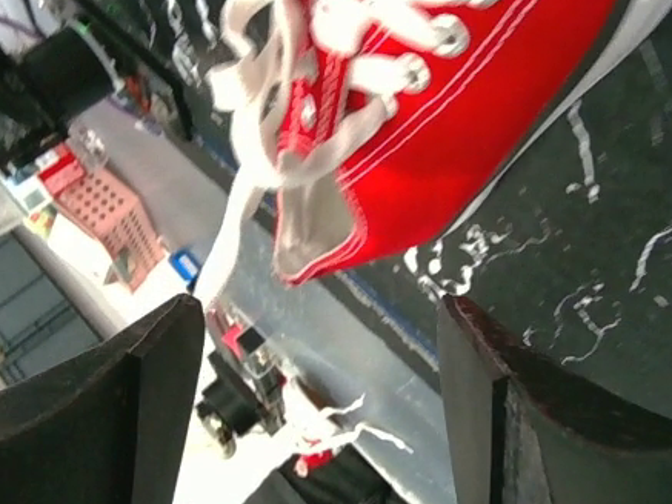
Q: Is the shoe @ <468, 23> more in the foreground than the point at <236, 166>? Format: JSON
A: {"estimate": true}
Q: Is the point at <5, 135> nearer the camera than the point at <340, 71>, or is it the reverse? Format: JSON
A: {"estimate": "point at <340, 71>"}
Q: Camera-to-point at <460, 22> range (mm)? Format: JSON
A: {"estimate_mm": 139}
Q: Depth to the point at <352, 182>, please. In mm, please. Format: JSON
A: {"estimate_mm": 194}
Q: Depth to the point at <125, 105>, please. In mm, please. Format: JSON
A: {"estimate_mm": 629}
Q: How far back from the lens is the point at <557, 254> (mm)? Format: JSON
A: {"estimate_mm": 254}
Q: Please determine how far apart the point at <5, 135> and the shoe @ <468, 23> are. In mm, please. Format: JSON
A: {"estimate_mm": 423}
